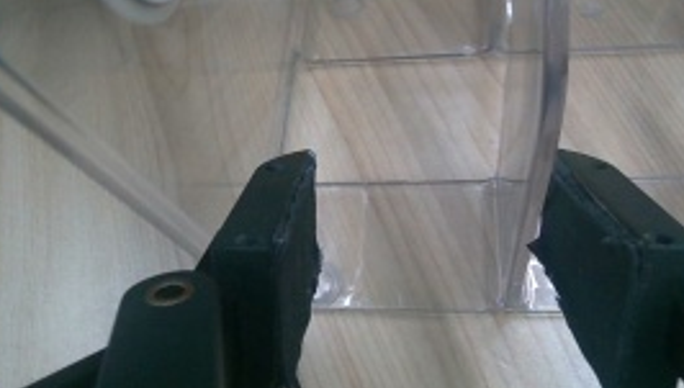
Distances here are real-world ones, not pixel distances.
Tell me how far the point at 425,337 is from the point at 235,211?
4.38 inches

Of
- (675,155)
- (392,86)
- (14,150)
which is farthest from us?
(14,150)

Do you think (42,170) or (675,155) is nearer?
(675,155)

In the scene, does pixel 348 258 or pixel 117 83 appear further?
pixel 117 83

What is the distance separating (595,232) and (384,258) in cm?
11.6

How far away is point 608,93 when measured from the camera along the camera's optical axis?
199 millimetres

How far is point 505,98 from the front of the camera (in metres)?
0.205

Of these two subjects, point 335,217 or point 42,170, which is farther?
point 42,170

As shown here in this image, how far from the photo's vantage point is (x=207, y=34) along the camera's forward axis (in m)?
0.249

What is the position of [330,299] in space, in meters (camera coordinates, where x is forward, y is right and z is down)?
(0.188, -0.003, 0.035)

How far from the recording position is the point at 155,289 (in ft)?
0.234

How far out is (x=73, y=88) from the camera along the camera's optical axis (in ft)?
0.823

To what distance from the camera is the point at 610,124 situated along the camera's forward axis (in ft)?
0.634

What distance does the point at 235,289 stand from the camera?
75 mm

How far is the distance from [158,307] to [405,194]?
0.452 feet

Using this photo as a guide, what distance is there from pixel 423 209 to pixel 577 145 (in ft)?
0.196

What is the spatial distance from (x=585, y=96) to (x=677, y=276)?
148 mm

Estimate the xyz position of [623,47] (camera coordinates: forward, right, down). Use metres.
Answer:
(0.206, 0.109, -0.057)

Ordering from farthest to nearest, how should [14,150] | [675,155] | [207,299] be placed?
[14,150], [675,155], [207,299]

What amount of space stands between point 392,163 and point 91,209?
11.7 centimetres

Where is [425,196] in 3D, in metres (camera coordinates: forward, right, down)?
(0.196, 0.030, 0.001)

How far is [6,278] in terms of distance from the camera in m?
0.216

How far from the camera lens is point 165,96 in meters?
0.239
